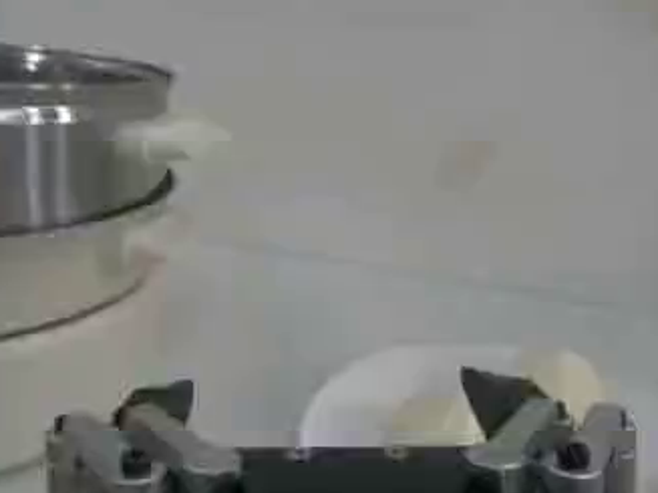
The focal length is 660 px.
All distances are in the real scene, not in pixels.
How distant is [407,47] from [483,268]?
0.836ft

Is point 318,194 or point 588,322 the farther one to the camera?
point 318,194

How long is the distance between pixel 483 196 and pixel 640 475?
35.1 centimetres

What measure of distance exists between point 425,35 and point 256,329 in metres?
0.341

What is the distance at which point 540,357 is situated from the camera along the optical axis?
0.538 meters

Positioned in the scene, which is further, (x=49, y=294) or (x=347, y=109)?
(x=347, y=109)

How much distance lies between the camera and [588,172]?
69.1 cm

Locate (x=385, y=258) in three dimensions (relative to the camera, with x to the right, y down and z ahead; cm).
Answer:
(6.3, 1.3, 75.1)

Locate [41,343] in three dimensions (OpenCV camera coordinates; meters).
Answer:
(-0.152, 0.051, 0.340)

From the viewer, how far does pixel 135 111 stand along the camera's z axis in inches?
13.90

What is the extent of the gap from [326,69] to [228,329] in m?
0.291

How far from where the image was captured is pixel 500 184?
707 millimetres

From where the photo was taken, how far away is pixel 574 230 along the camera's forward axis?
71.3 centimetres

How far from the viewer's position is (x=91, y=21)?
0.712 meters

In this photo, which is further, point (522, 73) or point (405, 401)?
point (522, 73)

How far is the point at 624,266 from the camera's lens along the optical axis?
2.356 ft

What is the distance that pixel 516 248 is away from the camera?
0.727m

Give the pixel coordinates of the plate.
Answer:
(347, 417)
